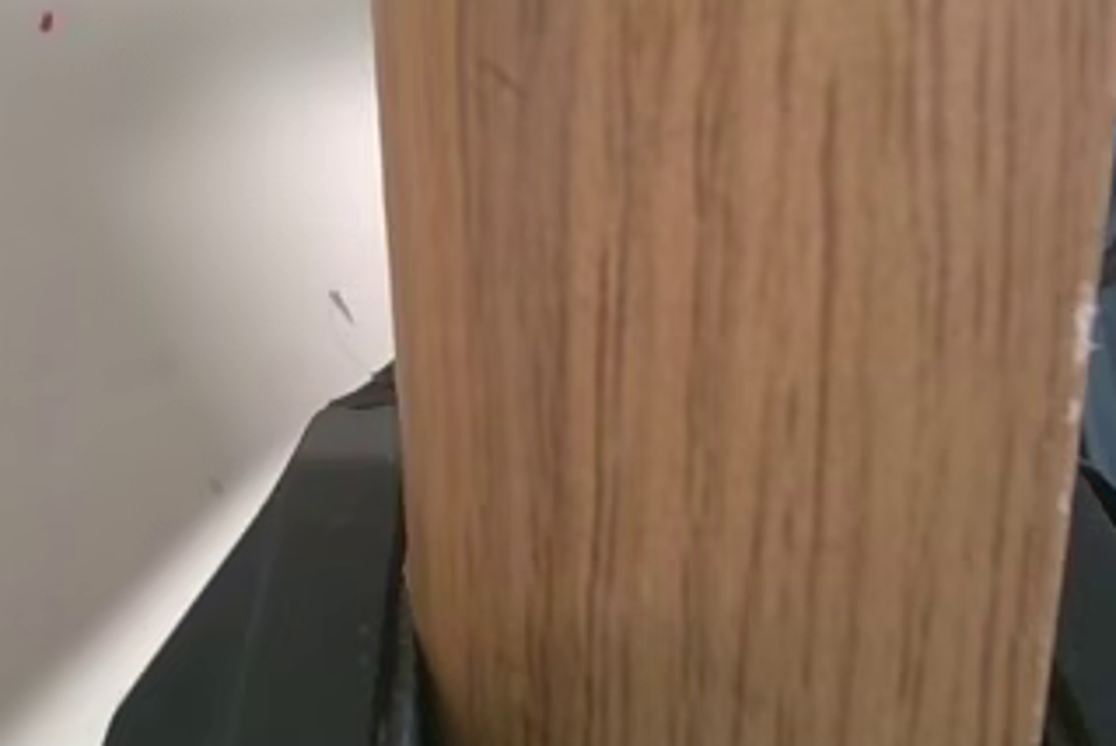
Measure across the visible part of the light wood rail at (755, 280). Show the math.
Real size: about 3.0 cm
Edge pixels: (393, 280), (1093, 280)
Size in pixels = 1093 - 393 = 700 px
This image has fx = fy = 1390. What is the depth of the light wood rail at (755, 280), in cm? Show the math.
Distance from the camera = focal length * real size / size in pixels = 1390 * 3.0 / 700 = 6.0 cm
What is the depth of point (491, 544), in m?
0.061
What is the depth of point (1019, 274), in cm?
5.8
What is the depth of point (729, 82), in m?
0.055
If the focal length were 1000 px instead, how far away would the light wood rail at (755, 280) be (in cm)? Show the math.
Distance from the camera = focal length * real size / size in pixels = 1000 * 3.0 / 700 = 4.3 cm
